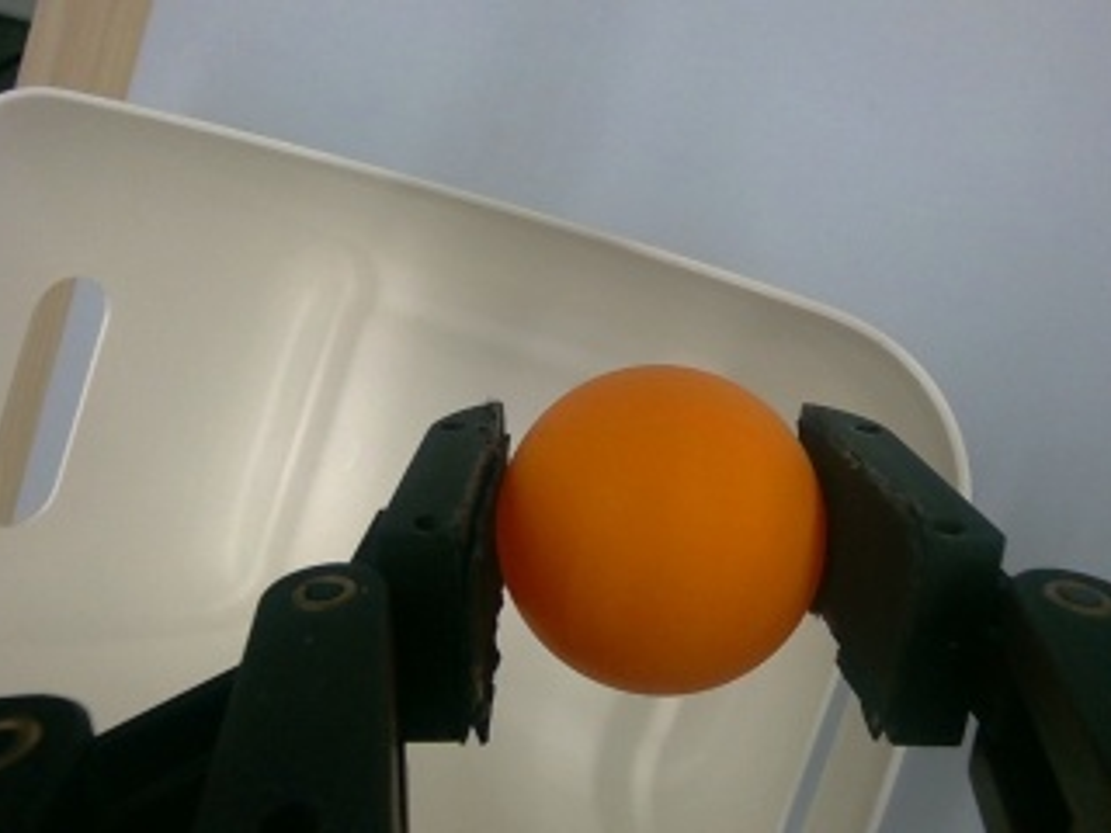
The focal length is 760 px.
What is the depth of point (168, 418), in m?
0.29
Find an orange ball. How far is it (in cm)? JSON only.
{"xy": [661, 525], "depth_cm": 7.9}
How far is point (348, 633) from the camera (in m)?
0.06
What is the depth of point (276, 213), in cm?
27.9
